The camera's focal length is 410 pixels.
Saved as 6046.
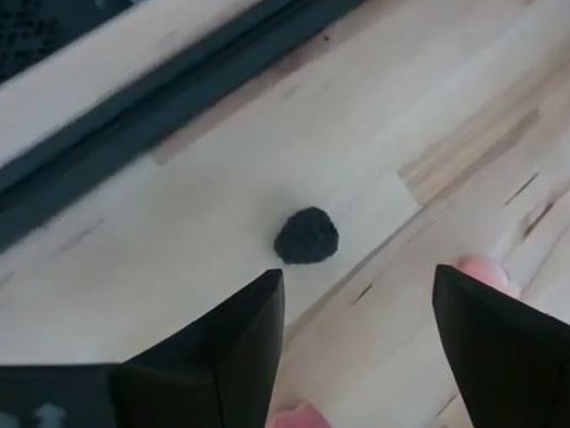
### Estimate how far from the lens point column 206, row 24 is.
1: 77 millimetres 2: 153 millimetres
2

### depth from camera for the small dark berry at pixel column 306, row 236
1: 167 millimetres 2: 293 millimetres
1

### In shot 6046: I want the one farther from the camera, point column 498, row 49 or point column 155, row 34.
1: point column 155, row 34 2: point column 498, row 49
2

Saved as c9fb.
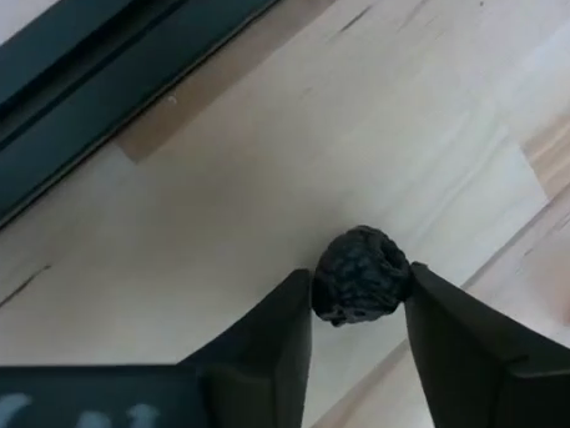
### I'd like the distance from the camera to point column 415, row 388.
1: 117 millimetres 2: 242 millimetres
1

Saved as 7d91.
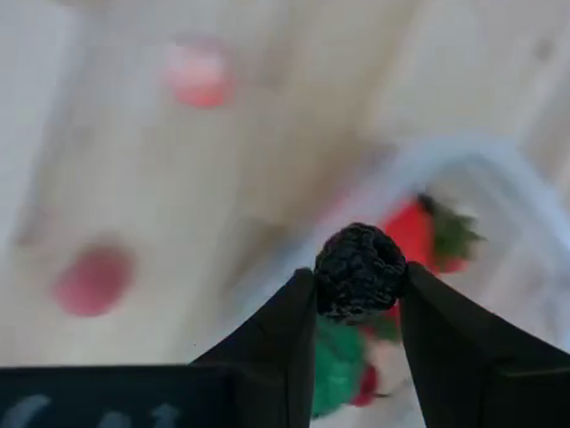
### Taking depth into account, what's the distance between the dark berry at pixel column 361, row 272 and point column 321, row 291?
11 millimetres.

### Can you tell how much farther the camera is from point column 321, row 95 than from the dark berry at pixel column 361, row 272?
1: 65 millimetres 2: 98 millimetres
2

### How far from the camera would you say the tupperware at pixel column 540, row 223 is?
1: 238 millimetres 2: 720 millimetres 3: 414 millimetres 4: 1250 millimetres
1

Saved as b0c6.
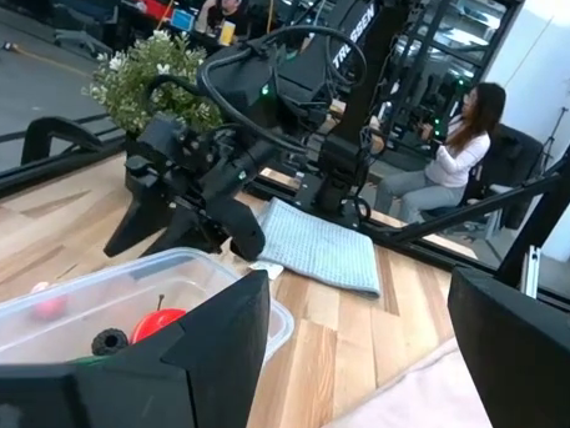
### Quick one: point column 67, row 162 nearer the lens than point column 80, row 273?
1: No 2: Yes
1

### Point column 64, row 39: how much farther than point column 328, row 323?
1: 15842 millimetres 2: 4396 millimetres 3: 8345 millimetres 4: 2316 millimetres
2

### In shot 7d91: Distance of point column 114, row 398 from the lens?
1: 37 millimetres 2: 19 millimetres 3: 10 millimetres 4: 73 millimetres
1

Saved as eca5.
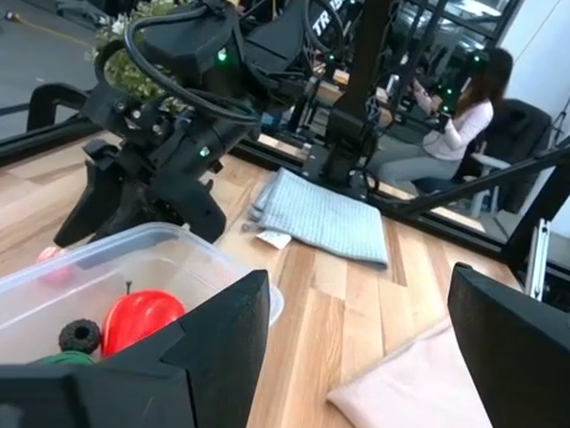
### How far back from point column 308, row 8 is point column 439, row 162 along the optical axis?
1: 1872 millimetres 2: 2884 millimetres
1

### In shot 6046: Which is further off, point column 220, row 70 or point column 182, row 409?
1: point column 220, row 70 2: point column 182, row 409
1

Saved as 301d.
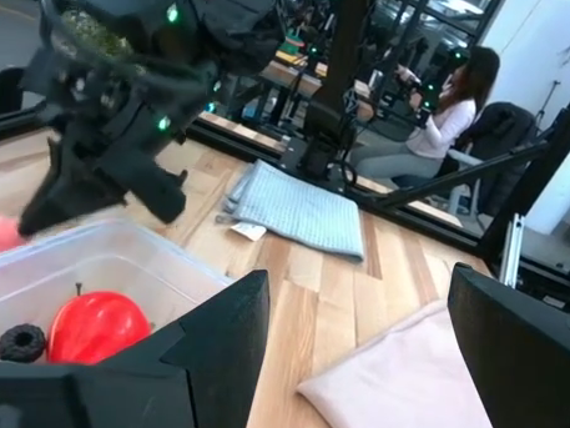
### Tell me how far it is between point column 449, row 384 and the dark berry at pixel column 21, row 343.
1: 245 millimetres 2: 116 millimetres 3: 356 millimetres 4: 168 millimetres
3

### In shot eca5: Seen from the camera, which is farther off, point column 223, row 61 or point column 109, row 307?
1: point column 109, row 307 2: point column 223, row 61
2

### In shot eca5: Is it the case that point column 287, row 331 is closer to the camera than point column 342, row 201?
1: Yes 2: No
1

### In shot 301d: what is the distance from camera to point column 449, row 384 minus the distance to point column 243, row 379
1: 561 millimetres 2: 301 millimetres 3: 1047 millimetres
2

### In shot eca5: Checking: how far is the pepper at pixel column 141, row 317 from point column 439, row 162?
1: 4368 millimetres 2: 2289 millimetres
2

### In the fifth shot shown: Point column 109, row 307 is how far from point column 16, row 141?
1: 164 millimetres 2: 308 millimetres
2

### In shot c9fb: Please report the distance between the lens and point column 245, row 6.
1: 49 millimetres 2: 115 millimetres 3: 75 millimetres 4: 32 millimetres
3

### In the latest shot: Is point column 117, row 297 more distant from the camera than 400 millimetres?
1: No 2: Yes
1

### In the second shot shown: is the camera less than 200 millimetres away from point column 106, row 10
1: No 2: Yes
2

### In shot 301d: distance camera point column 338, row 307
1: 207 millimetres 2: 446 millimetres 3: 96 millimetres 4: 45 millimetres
2

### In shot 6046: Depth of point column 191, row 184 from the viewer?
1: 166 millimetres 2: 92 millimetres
1

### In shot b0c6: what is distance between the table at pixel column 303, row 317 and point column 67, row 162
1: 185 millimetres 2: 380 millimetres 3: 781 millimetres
2

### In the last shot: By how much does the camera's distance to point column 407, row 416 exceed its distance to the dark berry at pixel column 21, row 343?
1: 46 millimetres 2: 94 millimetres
2

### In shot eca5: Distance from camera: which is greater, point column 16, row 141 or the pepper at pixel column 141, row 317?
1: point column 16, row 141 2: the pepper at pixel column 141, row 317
1

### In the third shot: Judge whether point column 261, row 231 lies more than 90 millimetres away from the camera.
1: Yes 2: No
1

